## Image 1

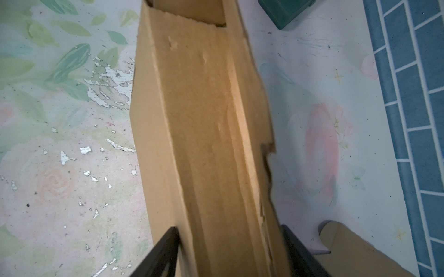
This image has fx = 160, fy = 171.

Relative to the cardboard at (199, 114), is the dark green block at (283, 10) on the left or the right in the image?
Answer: right
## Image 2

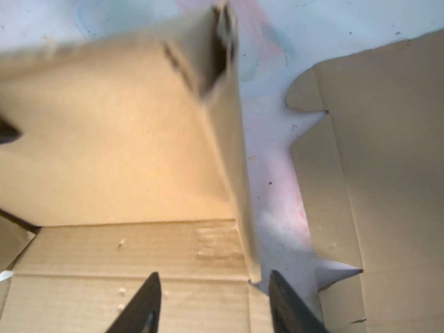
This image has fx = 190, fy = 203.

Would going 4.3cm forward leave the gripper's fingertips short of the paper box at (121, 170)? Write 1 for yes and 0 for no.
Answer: 1
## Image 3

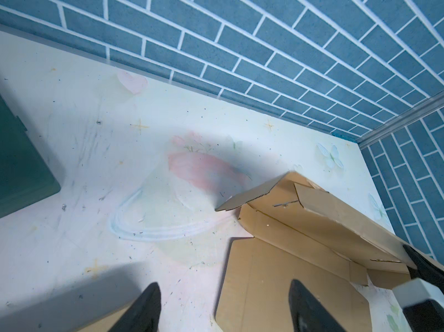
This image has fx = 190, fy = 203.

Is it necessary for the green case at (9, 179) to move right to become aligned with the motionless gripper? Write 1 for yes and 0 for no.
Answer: 1
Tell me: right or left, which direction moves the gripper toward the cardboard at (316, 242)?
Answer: right
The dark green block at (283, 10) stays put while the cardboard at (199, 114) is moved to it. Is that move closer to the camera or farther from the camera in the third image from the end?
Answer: farther
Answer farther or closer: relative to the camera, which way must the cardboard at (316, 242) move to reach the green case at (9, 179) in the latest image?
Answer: closer
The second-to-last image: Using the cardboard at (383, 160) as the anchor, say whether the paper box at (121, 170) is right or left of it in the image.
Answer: left
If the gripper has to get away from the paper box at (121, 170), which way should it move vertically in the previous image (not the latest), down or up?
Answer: down
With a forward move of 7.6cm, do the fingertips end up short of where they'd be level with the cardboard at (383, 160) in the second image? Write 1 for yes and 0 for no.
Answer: 1
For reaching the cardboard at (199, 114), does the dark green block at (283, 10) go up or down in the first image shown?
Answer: down
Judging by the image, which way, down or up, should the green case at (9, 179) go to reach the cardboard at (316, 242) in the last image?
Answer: down
